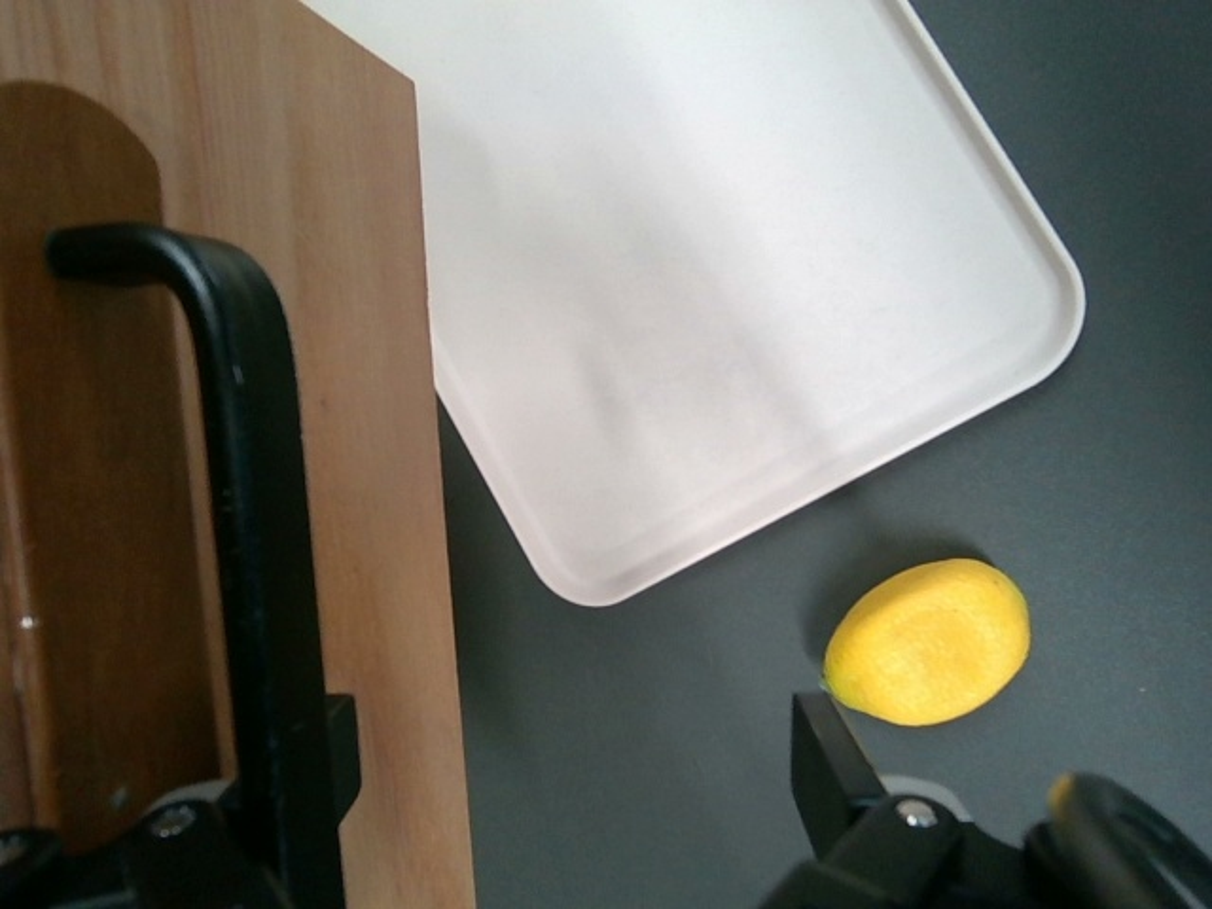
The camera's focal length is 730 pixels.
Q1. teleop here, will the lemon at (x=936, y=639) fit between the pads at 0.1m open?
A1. Yes

